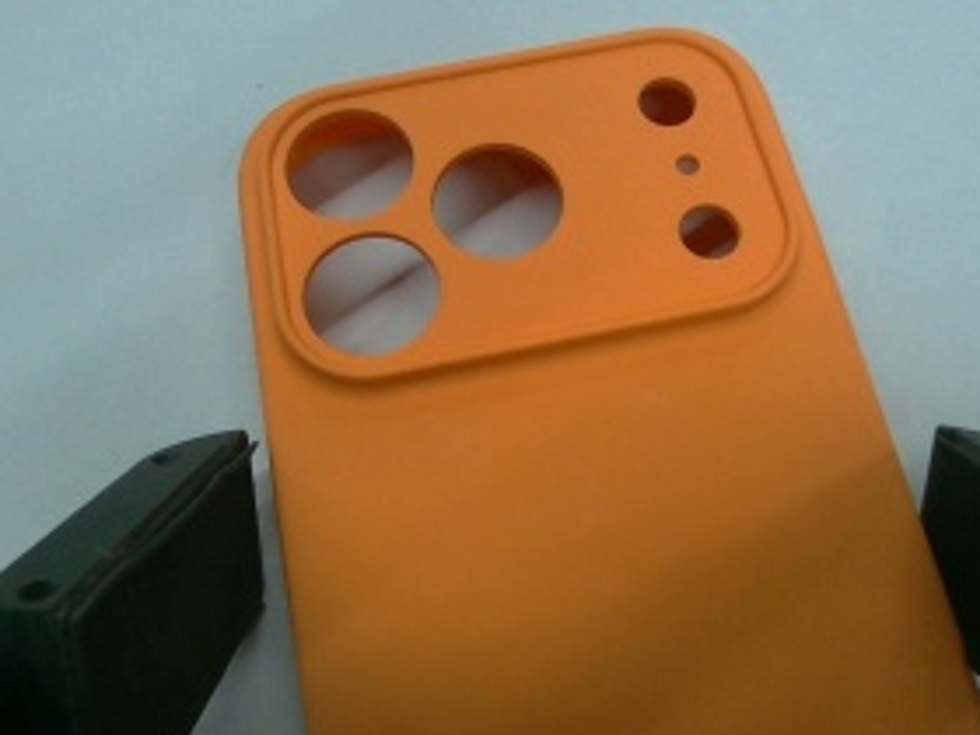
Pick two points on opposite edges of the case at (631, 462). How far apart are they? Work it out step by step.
Real size ≈ 7.3 cm
Edges: (280, 512), (886, 427)
Size in pixels = √((886 - 280)² + (512 - 427)²) = 612 px
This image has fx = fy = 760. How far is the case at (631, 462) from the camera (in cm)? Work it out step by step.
Distance = focal length × real size / size in pixels = 760 × 7.3 / 612 = 9.1 cm
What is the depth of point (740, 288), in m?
0.097
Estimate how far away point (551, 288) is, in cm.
9.6
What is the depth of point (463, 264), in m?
0.097
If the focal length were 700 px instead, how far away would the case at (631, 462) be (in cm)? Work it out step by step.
Distance = focal length × real size / size in pixels = 700 × 7.3 / 612 = 8.3 cm
